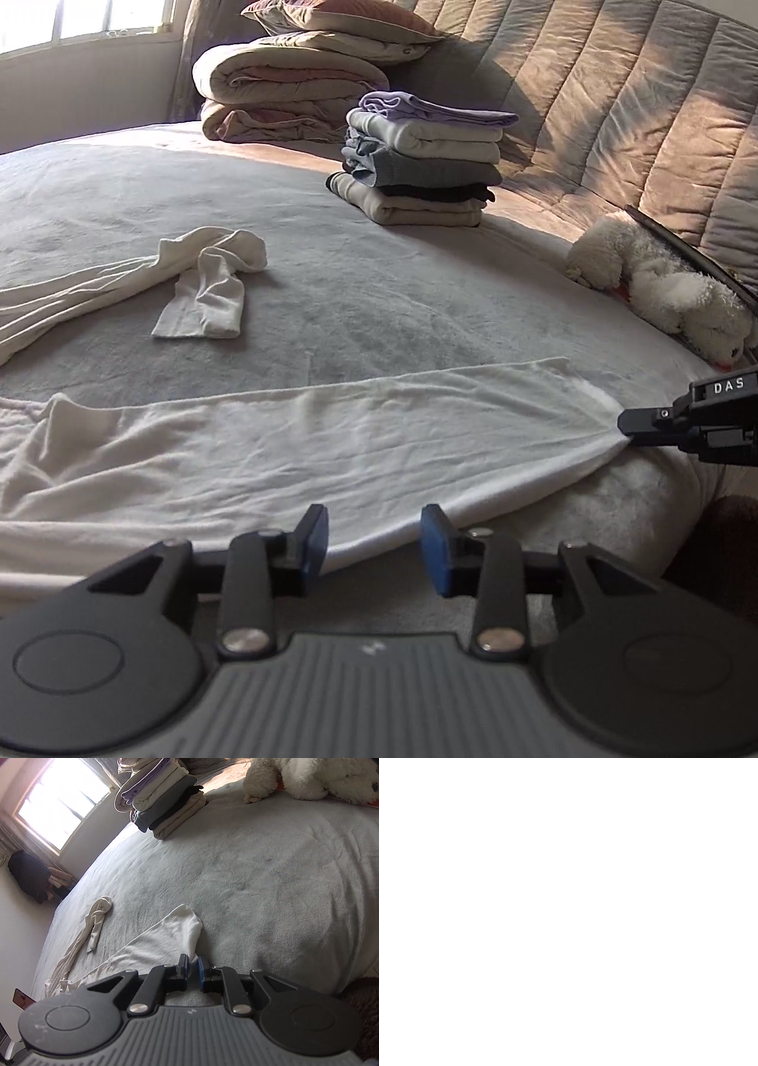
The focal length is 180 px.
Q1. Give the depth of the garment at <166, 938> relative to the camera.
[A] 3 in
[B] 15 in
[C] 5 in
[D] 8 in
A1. D

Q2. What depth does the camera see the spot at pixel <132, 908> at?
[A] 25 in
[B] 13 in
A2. B

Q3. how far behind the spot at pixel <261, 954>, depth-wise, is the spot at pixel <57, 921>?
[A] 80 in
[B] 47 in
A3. B

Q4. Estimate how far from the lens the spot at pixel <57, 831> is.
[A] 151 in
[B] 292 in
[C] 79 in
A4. C

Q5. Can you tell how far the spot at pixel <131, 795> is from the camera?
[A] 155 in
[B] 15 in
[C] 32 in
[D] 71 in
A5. B

